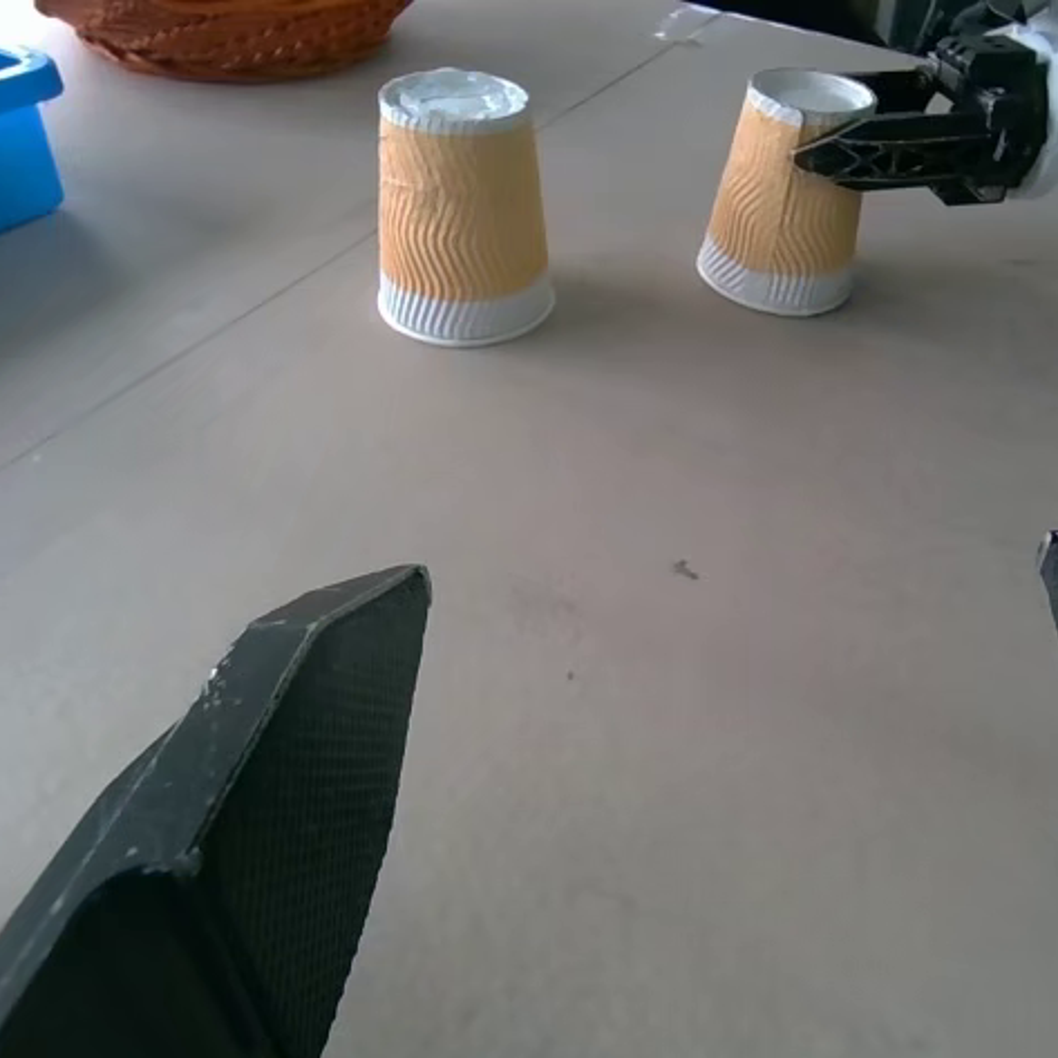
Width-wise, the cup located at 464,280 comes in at 2.4 inches.
